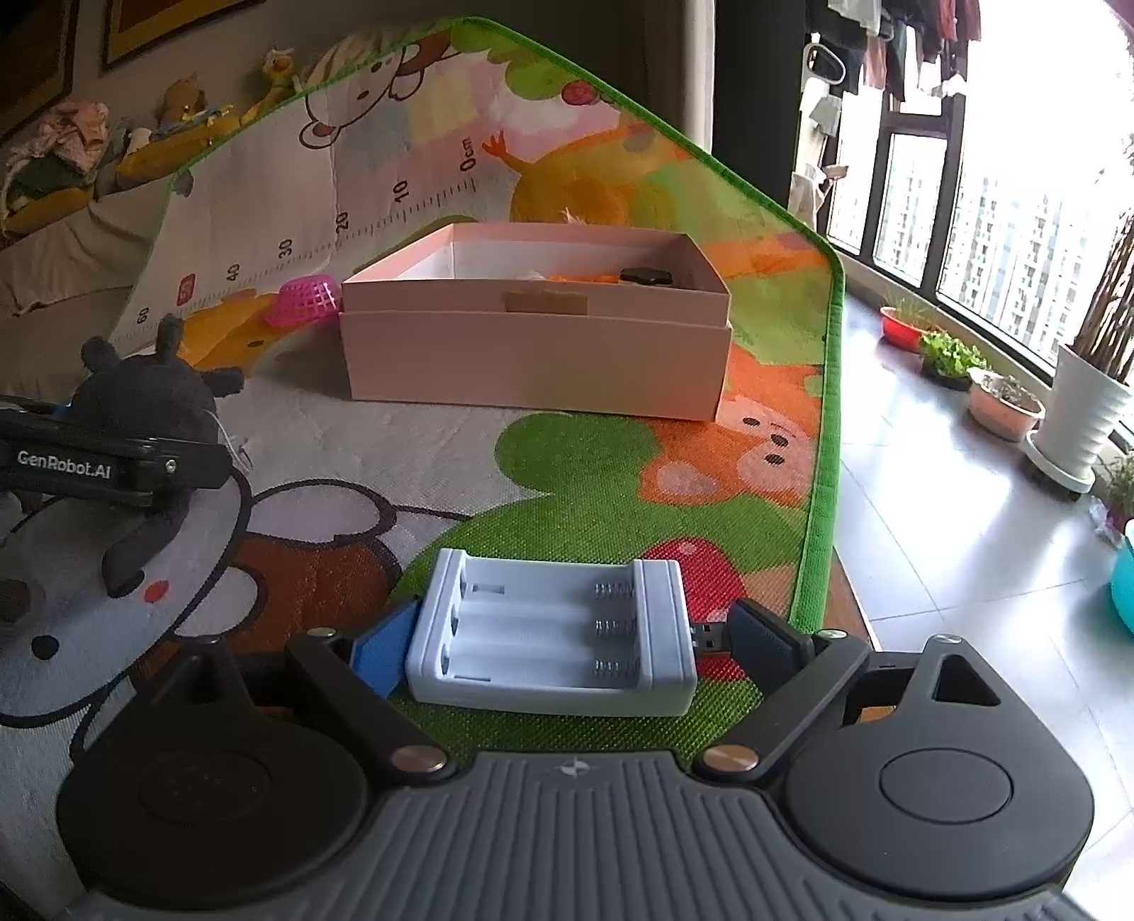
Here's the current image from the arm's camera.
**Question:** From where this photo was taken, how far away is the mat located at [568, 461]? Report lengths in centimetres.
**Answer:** About 23.3 centimetres.

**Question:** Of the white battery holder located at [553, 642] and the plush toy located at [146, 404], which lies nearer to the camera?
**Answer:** The white battery holder.

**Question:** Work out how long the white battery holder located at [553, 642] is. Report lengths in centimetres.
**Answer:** About 6.6 centimetres.

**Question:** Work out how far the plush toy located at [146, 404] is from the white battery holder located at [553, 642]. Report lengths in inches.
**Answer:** About 7.2 inches.

